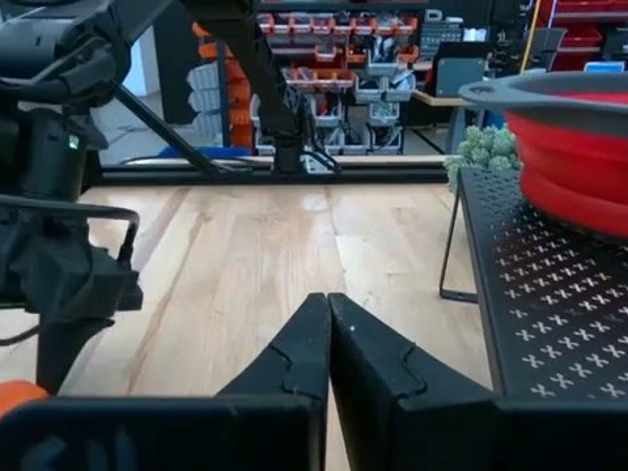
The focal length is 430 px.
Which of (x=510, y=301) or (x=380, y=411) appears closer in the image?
(x=380, y=411)

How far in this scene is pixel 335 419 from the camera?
305mm

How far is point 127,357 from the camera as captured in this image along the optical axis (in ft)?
1.158

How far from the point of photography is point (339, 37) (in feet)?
7.444

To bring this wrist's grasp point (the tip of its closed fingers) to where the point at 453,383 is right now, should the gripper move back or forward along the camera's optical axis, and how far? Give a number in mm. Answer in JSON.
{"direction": "back", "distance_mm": 48}

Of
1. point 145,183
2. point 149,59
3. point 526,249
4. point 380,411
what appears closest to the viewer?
point 380,411

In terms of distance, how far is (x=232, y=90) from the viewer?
2796mm

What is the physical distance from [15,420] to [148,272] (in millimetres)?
478

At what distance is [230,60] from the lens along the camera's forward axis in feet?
8.827

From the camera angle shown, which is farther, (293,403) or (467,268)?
(467,268)

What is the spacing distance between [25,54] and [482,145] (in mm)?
479

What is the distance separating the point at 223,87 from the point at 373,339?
293.3 cm

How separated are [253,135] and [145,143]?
60.60 inches

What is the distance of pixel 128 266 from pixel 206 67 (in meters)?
2.785

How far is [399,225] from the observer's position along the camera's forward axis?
2.017 ft

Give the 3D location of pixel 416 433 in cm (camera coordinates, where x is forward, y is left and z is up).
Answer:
(5.0, -1.2, -2.3)

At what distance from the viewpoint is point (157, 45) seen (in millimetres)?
4322

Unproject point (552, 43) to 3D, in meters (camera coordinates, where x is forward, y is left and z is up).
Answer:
(4.112, -2.220, 1.792)

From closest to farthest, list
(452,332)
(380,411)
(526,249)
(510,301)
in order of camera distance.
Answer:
(380,411)
(510,301)
(526,249)
(452,332)

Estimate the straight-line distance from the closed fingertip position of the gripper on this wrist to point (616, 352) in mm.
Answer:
137

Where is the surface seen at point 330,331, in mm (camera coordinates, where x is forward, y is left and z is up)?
(84, -3, -19)

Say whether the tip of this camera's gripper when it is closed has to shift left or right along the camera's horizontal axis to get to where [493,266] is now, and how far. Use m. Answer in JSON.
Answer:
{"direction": "right", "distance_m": 0.095}

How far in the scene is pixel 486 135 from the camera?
21.39 inches

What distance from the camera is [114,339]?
1.223 ft

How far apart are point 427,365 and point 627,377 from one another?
14.0cm

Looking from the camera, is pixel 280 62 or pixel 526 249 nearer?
pixel 526 249

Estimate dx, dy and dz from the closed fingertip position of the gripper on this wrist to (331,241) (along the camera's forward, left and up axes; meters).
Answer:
(0.453, -0.019, 0.012)
